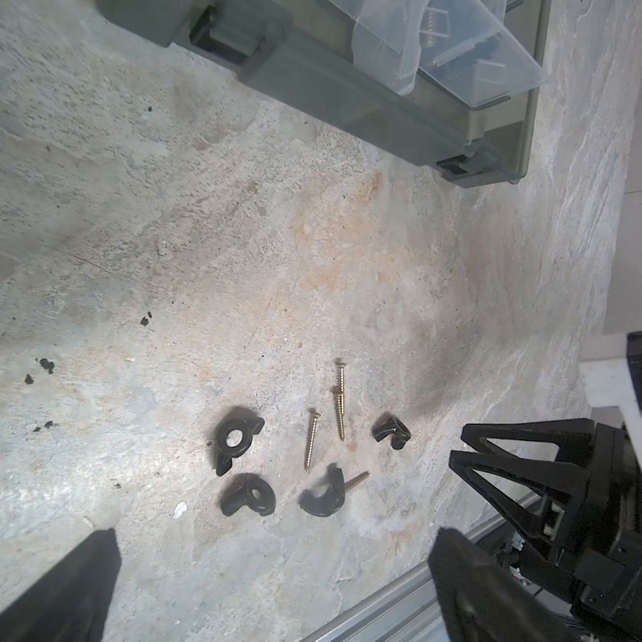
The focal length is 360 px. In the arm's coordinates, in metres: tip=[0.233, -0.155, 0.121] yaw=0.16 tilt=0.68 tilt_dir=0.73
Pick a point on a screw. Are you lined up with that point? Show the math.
Screw: at (316, 415)
Going straight down, the gripper lands at: (148, 423)
Gap right in the image ≈ 0.112 m
Gap up in the image ≈ -0.015 m (as if seen from straight overhead; perspective puts the point's pixel above the landing spot)
Image right, in the arm's axes = (cos(yaw), sin(yaw)) = (cos(0.16), sin(0.16)) = (0.987, 0.159)
Image up, in the arm's axes = (-sin(yaw), cos(yaw)) = (-0.159, 0.987)
Move = gap right × image right + gap up × image up = 0.112 × (0.987, 0.159) + (-0.015) × (-0.159, 0.987) = (0.113, 0.003) m
Goal = tip + move = (0.233, -0.155) + (0.113, 0.003) = (0.346, -0.152) m
Distance to move = √(0.113² + 0.003²) = 0.113 m
Lined up (within 0.02 m)? 0.113 ≥ 0.02, so no
